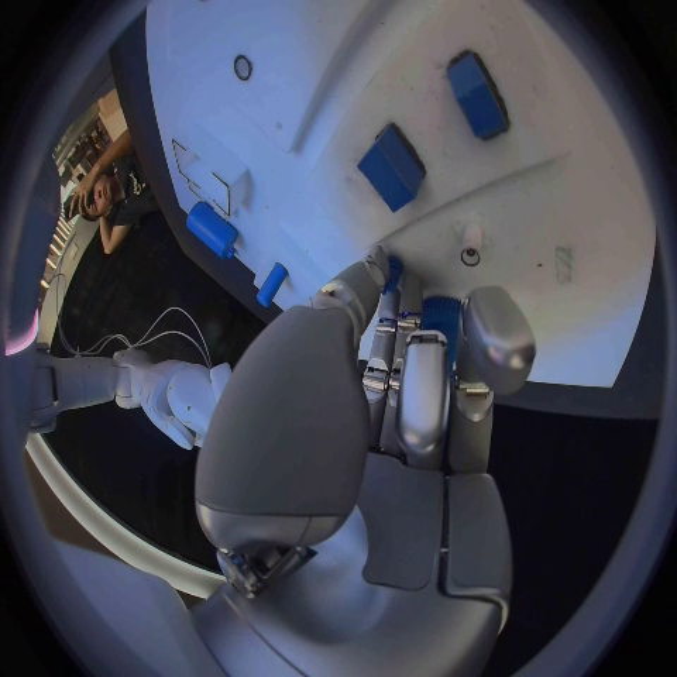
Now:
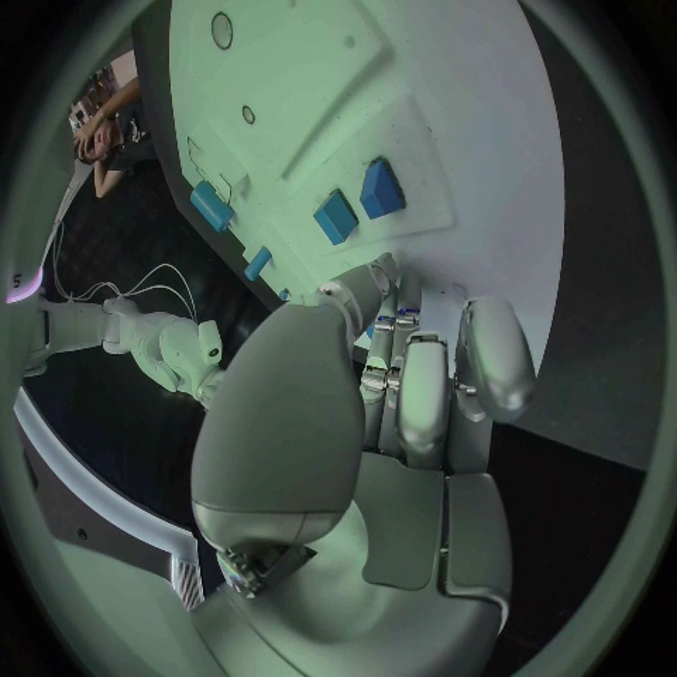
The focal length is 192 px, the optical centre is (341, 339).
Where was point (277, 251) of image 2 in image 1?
[294, 266]
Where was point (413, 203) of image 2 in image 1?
[520, 122]
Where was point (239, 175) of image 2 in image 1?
[237, 172]
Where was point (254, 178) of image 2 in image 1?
[257, 170]
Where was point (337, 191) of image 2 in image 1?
[390, 127]
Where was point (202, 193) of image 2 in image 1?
[198, 215]
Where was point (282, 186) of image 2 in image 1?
[296, 165]
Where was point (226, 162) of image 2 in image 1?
[219, 158]
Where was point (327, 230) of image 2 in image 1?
[386, 184]
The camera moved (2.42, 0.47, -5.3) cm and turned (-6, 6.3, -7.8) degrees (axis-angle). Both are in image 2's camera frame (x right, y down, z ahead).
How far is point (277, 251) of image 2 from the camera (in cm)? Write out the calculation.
In image 1: (294, 266)
Lens distortion: too large to triangulate
Estimated depth ~ 21.9 cm
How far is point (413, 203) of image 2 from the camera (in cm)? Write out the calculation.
In image 1: (520, 122)
Lens distortion: too large to triangulate
Estimated depth ~ 8.2 cm
